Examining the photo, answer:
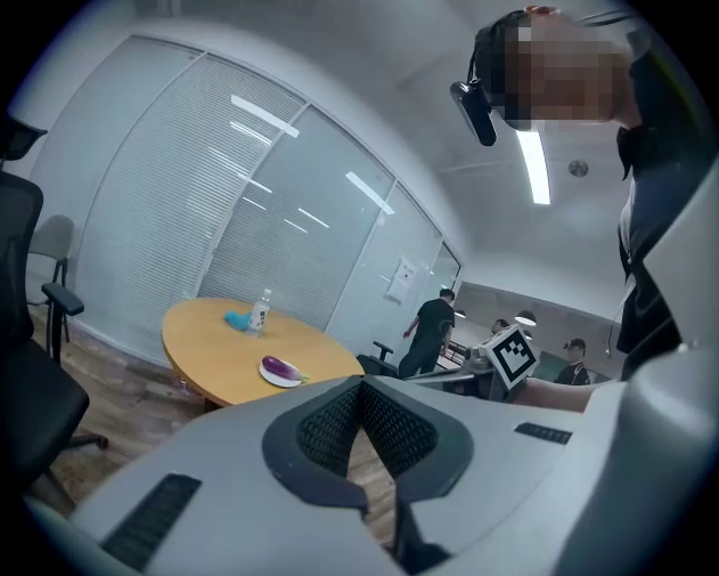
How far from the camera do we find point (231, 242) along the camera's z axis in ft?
3.260

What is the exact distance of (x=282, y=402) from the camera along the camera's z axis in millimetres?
76

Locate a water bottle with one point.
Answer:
[259, 315]

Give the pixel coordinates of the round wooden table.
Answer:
[212, 340]

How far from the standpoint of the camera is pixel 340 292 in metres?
1.552

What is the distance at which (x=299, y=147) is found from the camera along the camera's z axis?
107.0 cm

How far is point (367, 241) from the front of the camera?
1.588m

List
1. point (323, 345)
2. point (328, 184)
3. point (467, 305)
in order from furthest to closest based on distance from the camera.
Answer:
point (467, 305) → point (328, 184) → point (323, 345)

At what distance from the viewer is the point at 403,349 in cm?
232.1

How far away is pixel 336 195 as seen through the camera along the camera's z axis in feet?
4.369

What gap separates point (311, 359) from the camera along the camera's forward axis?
0.766 metres

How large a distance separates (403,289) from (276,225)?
1518 mm

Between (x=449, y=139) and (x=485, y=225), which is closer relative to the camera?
(x=449, y=139)

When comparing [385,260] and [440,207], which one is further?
[440,207]

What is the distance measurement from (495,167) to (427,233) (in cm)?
145.7

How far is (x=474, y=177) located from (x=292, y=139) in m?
2.676

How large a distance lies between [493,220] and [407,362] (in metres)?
3.262

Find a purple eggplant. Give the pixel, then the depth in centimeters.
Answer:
[282,367], 52.0 centimeters

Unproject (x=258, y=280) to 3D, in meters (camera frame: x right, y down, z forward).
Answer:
(-0.738, -0.059, 1.146)

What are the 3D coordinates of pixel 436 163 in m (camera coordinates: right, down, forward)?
(1.055, -1.697, 1.933)
